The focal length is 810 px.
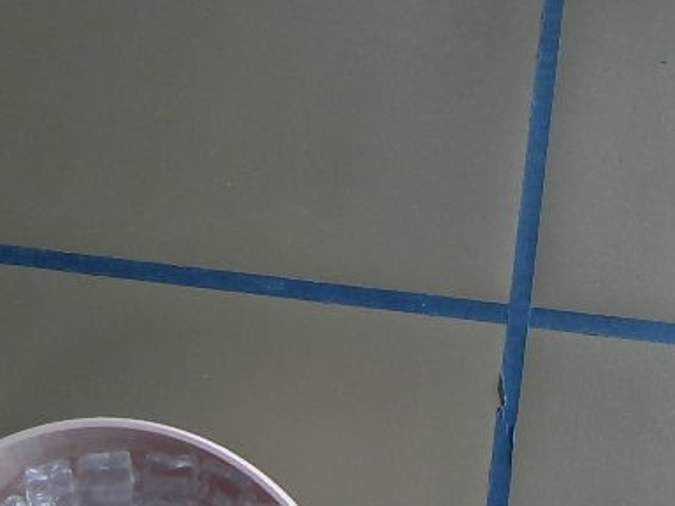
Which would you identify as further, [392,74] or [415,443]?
[392,74]

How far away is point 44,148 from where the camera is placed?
0.438m

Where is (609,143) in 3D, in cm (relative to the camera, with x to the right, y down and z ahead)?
(13.5, -5.5, 39.8)

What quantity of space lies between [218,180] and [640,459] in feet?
0.818

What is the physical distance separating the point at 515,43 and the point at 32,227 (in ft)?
0.875

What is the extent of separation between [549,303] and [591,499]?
3.74 inches

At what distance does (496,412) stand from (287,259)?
0.128m

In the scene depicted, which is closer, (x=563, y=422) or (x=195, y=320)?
(x=563, y=422)

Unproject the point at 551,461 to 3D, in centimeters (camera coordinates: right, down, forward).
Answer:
(10.2, 9.9, 38.0)

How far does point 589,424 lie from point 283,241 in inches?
6.87

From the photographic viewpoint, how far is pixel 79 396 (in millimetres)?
415

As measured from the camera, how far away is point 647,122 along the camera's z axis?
398 millimetres

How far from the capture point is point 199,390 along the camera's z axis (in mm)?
407

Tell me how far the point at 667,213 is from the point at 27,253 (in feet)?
1.064

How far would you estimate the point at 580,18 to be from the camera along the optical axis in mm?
410

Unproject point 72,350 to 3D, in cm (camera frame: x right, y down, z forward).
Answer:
(-13.3, 5.0, 41.9)

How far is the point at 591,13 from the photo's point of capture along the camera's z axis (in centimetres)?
41.0

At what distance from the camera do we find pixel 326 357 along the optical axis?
40.1cm

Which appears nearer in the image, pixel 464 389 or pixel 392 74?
pixel 464 389

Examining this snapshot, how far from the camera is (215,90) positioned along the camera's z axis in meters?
0.430

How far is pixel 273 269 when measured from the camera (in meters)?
0.412
